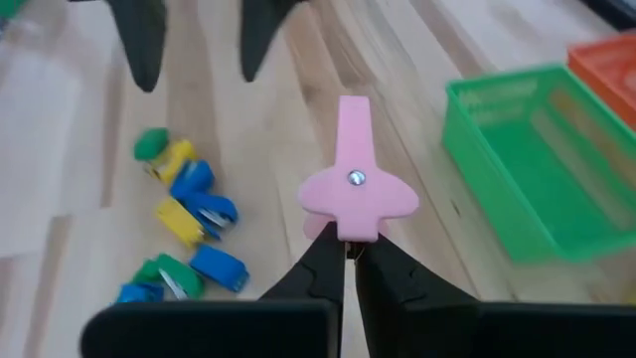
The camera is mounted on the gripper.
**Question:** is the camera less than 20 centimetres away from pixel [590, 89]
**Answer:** no

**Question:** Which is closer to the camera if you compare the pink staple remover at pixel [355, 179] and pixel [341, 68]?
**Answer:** the pink staple remover at pixel [355, 179]

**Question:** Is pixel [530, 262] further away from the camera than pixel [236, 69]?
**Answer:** no

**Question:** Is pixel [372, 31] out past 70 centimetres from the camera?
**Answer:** no

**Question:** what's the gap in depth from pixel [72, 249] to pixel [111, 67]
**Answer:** 10.8 centimetres

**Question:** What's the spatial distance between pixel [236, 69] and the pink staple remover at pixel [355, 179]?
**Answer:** 30.3 centimetres

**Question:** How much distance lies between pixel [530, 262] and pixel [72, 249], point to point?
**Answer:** 32.8 centimetres

